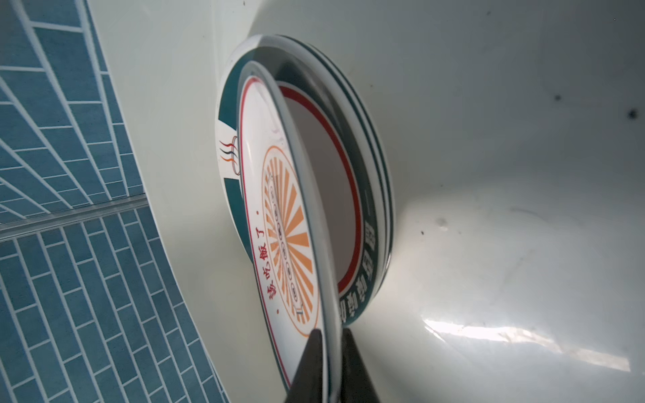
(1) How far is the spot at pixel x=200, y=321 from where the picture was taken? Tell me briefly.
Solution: The spot at pixel x=200, y=321 sits about 0.209 metres away.
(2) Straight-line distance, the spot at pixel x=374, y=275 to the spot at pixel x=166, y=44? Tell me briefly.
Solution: About 0.205 metres.
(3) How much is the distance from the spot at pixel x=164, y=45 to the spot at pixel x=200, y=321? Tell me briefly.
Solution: Best guess: 0.212 metres.
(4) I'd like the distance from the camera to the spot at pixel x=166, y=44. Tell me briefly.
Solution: 0.163 metres from the camera.
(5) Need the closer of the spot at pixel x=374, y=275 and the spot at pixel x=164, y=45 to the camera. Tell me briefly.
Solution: That would be the spot at pixel x=374, y=275.
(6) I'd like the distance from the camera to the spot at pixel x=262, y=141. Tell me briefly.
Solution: 0.144 metres from the camera.
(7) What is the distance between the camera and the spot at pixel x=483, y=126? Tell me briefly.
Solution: About 0.086 metres from the camera.
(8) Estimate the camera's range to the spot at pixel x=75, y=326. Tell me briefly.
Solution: Somewhere near 0.608 metres.
